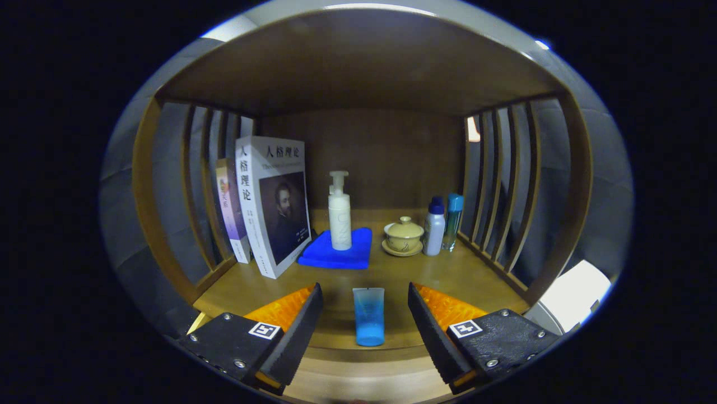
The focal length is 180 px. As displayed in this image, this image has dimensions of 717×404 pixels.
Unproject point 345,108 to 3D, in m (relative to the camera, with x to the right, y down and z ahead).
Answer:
(-0.044, -0.281, 0.378)

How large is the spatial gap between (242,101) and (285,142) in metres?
0.14

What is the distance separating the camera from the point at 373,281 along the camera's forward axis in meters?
0.29

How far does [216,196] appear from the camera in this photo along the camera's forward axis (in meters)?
0.26

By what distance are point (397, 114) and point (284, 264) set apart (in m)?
0.46

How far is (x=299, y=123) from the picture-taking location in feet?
1.30

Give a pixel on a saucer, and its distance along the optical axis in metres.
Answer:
(409, 253), 0.358 metres

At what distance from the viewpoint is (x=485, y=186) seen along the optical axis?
0.33m

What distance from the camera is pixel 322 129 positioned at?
1.332ft

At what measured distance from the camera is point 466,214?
1.365ft

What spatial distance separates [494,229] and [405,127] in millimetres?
341

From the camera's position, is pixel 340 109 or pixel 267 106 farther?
pixel 340 109

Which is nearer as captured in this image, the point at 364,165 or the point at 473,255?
the point at 473,255

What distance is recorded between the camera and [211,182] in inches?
9.63

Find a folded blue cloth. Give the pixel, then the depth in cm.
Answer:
(335,253), 34.8 cm

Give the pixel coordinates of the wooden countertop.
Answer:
[448,275]

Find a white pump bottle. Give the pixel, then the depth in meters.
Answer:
(339, 212), 0.359 meters

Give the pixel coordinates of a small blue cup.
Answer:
(368, 315)

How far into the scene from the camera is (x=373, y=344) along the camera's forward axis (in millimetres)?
151

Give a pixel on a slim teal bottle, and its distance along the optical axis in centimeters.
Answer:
(452, 222), 36.8 centimeters

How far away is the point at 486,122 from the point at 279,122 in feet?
1.62

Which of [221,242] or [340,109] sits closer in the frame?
[221,242]

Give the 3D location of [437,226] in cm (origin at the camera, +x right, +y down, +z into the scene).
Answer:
(14.5, 3.9, 33.9)
